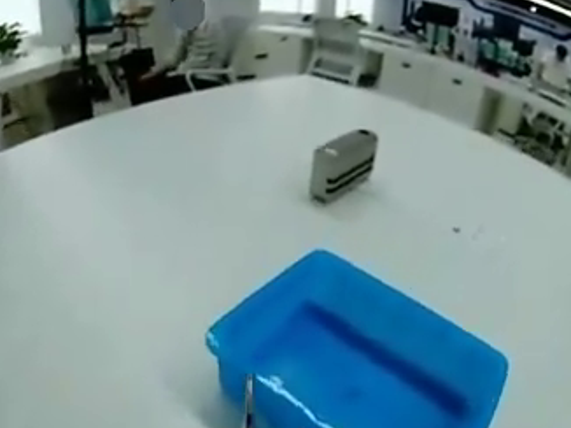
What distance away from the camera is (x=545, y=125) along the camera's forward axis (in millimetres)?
3339

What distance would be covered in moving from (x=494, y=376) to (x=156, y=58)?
2.516 metres

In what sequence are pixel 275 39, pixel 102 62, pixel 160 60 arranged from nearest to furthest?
pixel 102 62, pixel 160 60, pixel 275 39

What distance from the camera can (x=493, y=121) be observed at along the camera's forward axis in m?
2.673

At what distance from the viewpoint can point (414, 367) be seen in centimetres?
24.6

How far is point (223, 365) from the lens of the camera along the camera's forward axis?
20.8 cm

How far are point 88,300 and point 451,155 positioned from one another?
2.127 ft

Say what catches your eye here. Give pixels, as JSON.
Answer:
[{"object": "tweezers", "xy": [246, 427]}]

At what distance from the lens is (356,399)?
22.8 cm

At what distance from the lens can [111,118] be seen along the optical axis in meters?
0.680

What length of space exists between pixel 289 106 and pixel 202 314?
61.7cm

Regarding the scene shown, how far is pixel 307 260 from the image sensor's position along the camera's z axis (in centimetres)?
26.8

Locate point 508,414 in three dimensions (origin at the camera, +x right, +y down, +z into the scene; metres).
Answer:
(0.179, 0.146, 0.219)

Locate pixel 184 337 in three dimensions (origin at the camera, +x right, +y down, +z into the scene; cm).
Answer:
(-7.5, 9.2, 25.8)

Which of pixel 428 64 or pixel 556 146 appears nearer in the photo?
pixel 428 64

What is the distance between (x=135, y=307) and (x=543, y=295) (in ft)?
1.400

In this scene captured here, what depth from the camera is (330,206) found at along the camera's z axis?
0.442 m

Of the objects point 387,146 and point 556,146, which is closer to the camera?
point 387,146
